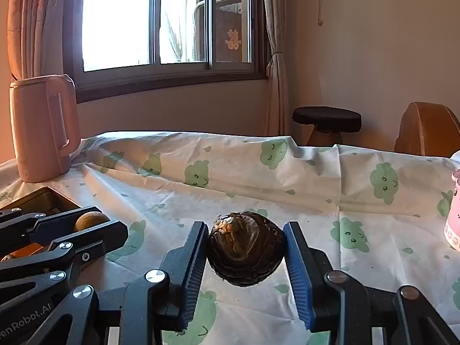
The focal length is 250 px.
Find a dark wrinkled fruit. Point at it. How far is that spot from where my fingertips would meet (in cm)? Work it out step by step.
Where the fingertips would meet: at (245, 232), depth: about 12.9 cm
Dark wrinkled fruit: at (246, 245), depth: about 10.3 cm
Ahead = object depth - fingertip depth = 10.3 - 12.9 = -2.6 cm
Right of the fingertips: about 0.0 cm
Down from the fingertips: about -0.1 cm
Distance = sqrt(ahead^2 + right^2 + down^2) = sqrt((-2.6)^2 + 0.0^2 + (-0.1)^2) = 2.6 cm
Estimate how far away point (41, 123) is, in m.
0.38
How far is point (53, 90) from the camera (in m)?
0.38
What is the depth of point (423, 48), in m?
1.62
